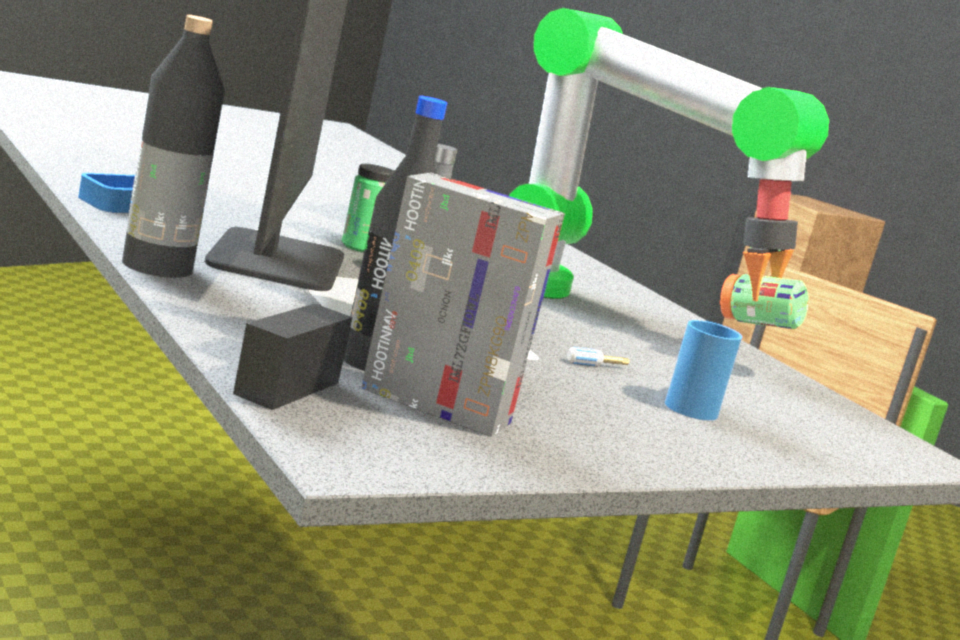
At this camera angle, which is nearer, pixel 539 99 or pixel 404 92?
pixel 539 99

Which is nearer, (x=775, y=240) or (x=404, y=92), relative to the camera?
(x=775, y=240)

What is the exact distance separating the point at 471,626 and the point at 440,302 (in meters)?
1.71

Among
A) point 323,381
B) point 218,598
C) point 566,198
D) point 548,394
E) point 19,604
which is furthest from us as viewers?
point 218,598

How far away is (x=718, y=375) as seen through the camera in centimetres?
150.5

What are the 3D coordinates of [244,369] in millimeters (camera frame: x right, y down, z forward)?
(-228, 48, 1240)

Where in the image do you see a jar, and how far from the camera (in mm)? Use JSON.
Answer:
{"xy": [770, 304], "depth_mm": 1701}

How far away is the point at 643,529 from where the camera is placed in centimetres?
304.4

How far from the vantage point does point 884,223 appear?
4475mm

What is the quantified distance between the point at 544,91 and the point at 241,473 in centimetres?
248.0

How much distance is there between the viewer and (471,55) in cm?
542.7

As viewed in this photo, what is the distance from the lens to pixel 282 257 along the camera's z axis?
1744 millimetres

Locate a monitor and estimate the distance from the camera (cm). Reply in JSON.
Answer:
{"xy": [292, 164], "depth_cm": 162.5}

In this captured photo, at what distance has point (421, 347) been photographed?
1315 millimetres

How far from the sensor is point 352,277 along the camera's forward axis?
5.810ft

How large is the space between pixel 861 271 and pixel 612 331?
2.93 metres

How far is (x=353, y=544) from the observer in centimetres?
310.0

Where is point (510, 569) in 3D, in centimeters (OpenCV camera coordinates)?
(7.5, 61.7, 316.7)

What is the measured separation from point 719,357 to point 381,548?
1773 millimetres
